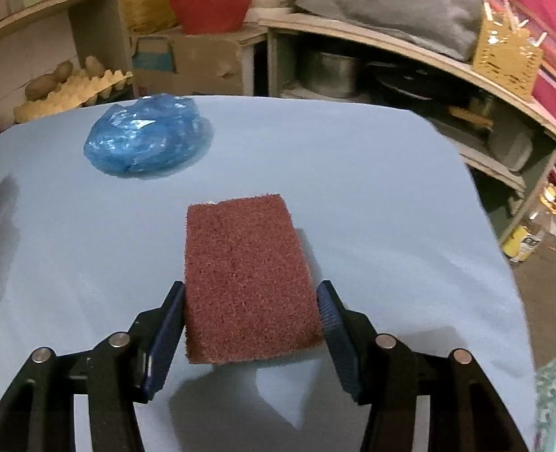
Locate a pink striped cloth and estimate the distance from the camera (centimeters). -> I can't find the pink striped cloth in this picture.
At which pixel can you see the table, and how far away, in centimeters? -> 362,166, 23.8 cm
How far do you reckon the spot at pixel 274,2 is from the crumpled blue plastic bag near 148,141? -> It's about 72.1 cm.
